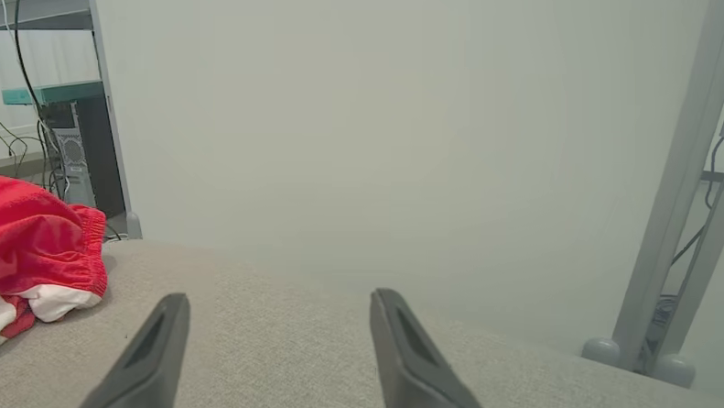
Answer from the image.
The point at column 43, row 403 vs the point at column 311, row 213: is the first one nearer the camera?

yes

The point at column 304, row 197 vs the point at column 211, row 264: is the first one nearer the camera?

no

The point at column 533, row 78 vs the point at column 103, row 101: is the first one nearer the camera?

yes

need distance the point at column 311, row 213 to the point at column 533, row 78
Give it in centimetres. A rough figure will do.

roughly 36 cm

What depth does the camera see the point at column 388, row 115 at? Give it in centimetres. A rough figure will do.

roughly 65 cm

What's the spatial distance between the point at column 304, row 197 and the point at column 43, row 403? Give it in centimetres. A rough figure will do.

roughly 54 cm

